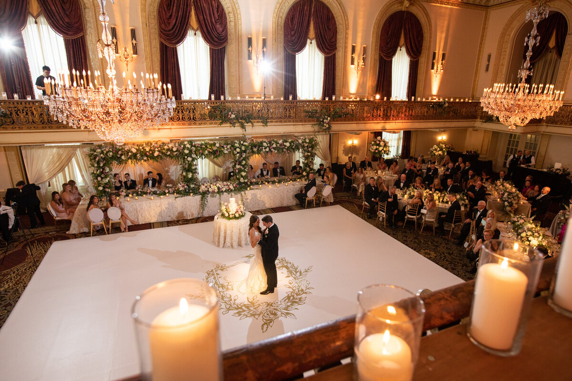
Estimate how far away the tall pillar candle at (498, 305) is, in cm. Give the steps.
Edge pixels: (506, 260), (486, 346)
True span ≈ 25.8 cm
Span in the image = √((506 - 486)² + (346 - 260)²) = 88 px
Focal length ≈ 320 px
Depth = focal length · true span / span in the image = 320 · 25.8 / 88 = 93.8 cm
